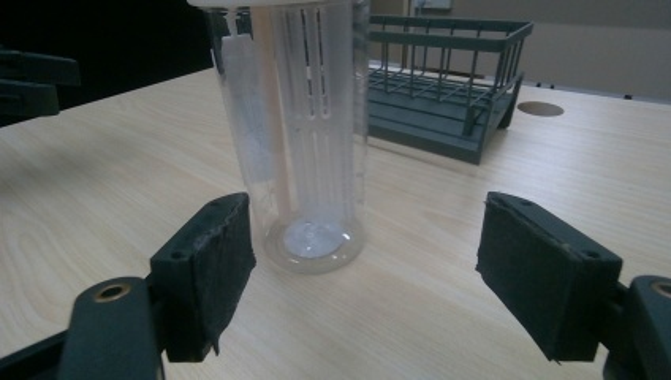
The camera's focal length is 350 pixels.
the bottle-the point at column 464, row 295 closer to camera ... bottle
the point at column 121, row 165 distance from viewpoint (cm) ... 34.0
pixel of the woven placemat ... Can't see any woven placemat
